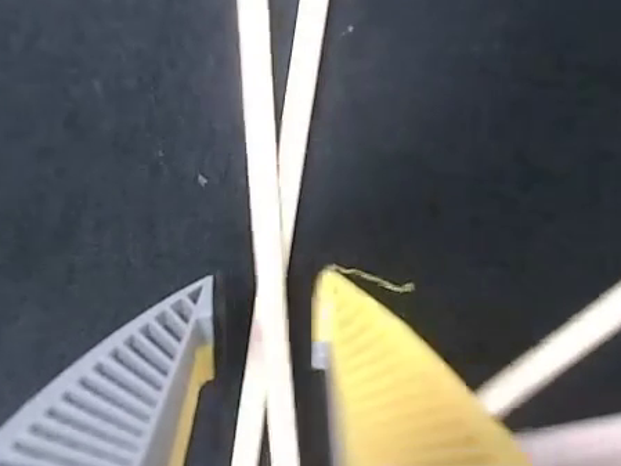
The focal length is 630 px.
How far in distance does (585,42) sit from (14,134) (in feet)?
0.395

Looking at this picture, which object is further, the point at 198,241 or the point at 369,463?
the point at 198,241

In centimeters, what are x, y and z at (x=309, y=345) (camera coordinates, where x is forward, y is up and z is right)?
(13.7, -2.4, 0.0)

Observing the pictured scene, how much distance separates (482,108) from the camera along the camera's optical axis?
0.443 feet

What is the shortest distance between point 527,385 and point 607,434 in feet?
0.065

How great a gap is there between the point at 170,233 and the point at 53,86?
0.039m

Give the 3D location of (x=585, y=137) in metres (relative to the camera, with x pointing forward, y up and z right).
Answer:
(0.138, 0.020, 0.058)

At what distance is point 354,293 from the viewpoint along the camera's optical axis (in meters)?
0.123

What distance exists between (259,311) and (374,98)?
0.167 ft

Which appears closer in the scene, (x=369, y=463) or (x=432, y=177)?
(x=369, y=463)

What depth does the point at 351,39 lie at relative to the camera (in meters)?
0.130

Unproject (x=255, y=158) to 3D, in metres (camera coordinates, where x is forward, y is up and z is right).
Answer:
(0.130, 0.016, -0.011)

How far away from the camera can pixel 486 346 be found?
0.142m

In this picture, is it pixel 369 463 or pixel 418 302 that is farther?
pixel 418 302

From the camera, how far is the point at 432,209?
13.6 centimetres

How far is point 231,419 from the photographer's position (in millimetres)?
136

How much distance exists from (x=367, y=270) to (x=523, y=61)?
0.054m

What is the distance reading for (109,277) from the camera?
0.130 m

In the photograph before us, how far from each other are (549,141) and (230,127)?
67 millimetres

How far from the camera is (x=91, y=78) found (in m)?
0.125

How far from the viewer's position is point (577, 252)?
14.1 centimetres
